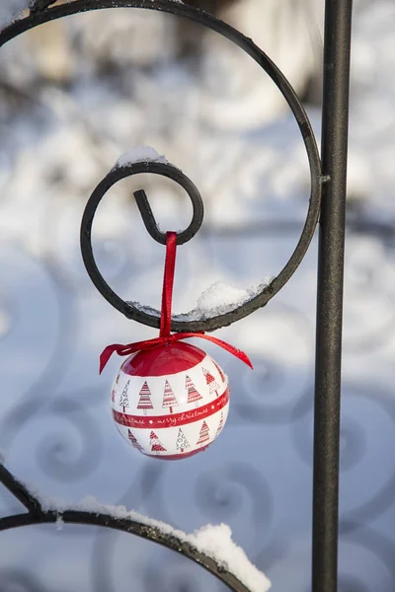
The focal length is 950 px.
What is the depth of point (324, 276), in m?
0.585
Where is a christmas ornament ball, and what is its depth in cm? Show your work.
Location: (170, 401)
Opposite edges: (114, 417), (227, 383)
Apparent size = √((227 - 114)² + (417 - 383)²) = 118 px
Actual size ≈ 7.5 cm
Depth = focal length × actual size / apparent size = 950 × 7.5 / 118 = 60.4 cm
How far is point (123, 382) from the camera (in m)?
0.608
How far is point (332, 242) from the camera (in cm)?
58.2
